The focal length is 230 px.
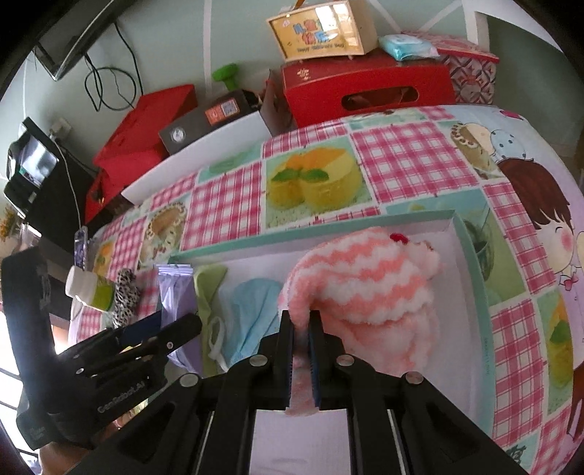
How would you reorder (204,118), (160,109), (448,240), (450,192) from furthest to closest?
(160,109) → (204,118) → (450,192) → (448,240)

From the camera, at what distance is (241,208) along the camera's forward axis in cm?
26.1

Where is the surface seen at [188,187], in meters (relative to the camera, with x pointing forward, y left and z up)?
(0.325, 0.176, 0.115)

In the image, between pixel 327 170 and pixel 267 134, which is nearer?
pixel 327 170

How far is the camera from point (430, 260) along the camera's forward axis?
13.0cm

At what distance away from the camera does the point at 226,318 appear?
0.181m

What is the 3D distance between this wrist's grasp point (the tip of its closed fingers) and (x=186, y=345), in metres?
0.099

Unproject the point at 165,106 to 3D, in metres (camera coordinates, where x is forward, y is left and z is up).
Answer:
(0.388, 0.322, 0.373)

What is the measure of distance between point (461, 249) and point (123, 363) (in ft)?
0.804

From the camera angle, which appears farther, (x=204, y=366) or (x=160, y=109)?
(x=160, y=109)

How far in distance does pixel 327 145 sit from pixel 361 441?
28.6cm

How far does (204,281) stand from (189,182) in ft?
0.702

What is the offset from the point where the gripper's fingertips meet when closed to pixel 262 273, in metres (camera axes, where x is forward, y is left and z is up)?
(0.078, 0.032, 0.022)

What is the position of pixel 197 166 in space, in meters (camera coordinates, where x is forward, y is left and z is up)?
(0.381, 0.192, 0.177)

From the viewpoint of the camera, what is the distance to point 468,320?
127 millimetres

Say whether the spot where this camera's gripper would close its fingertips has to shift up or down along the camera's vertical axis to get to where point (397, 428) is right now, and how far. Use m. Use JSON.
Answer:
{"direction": "down", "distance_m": 0.019}

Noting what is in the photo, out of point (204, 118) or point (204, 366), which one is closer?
point (204, 366)

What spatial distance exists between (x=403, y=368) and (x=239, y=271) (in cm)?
16.7

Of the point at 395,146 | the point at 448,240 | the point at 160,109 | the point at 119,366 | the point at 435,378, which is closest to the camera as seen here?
the point at 119,366

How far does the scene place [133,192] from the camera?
1.386 ft

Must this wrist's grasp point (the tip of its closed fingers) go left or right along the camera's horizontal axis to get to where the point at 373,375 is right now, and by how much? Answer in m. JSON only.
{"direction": "right", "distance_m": 0.025}

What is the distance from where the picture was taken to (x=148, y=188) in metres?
0.416

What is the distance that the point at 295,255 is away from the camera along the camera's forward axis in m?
0.203

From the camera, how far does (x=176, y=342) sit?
135 mm

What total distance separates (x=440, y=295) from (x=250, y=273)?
0.168 meters

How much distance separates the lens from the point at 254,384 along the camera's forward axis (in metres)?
0.067

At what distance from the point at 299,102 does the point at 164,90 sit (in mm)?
445
